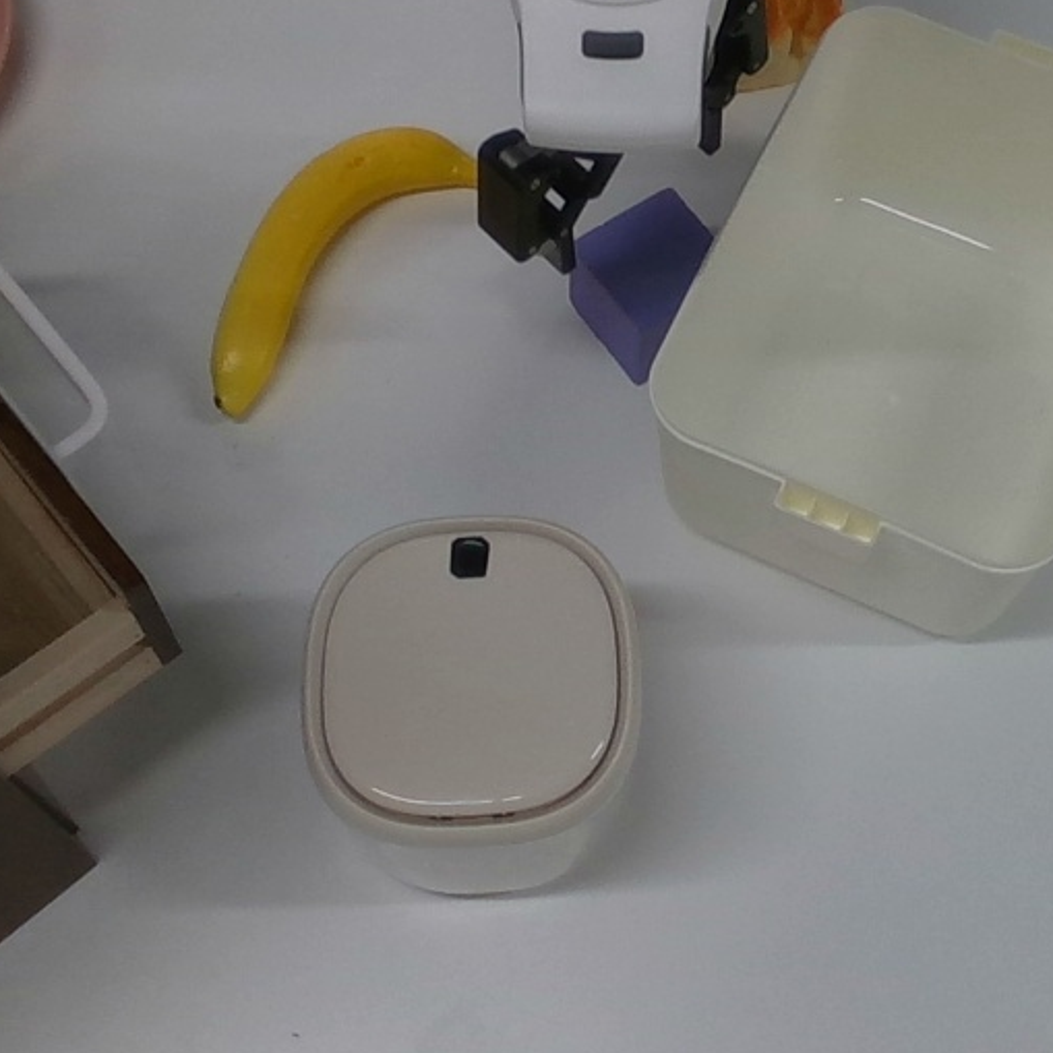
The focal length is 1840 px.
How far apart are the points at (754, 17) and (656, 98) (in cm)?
16.0
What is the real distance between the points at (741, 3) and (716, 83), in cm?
4.3
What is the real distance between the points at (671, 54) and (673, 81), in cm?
1.0
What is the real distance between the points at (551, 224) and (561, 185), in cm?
1.8
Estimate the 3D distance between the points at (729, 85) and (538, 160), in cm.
11.0
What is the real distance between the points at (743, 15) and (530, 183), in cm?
12.0
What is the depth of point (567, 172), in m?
0.782
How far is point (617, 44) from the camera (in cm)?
64.4
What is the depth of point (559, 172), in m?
0.782
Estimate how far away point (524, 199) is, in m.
0.751
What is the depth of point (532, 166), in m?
0.743
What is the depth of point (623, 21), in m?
0.644
